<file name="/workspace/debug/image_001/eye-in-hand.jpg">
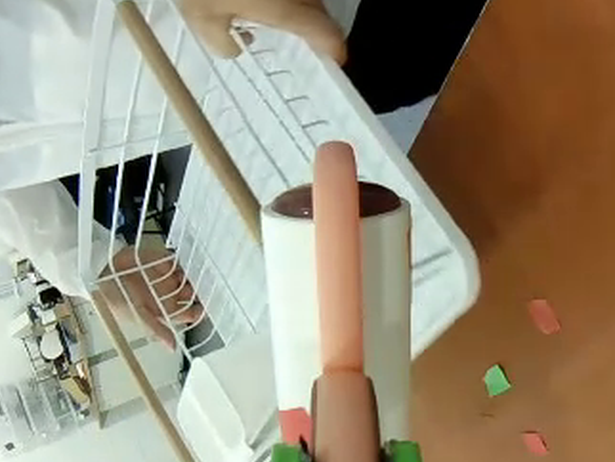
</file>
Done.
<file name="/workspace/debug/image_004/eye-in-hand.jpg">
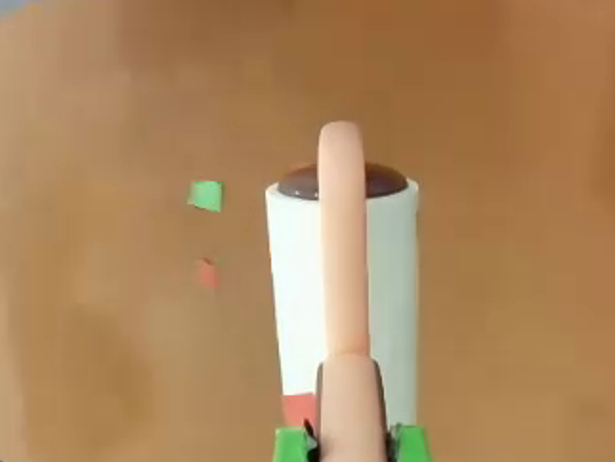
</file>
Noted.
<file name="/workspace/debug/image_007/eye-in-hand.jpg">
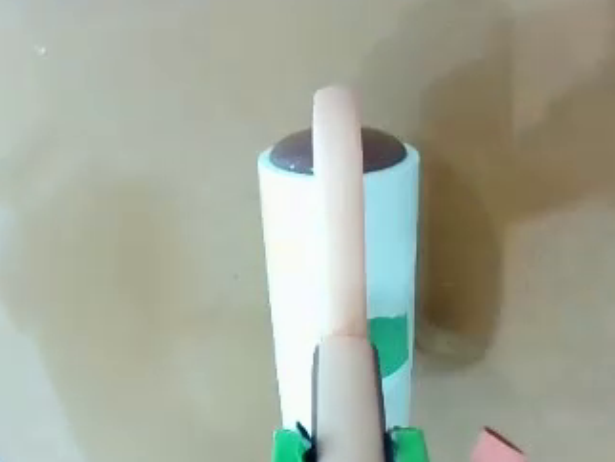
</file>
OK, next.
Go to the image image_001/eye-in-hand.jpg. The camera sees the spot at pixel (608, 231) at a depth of 428 mm.
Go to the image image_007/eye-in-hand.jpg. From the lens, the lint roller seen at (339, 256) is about 163 mm away.
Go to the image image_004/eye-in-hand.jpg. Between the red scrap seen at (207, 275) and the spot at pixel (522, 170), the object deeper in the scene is the red scrap seen at (207, 275).
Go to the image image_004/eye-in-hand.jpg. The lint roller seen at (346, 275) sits 167 mm from the camera.
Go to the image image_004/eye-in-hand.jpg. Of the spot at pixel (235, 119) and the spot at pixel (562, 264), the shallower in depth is the spot at pixel (562, 264).
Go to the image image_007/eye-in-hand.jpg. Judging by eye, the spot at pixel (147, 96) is 310 mm from the camera.
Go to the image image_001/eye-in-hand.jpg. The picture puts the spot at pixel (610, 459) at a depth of 470 mm.
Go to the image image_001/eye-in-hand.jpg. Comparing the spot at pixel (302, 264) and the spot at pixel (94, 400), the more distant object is the spot at pixel (94, 400).
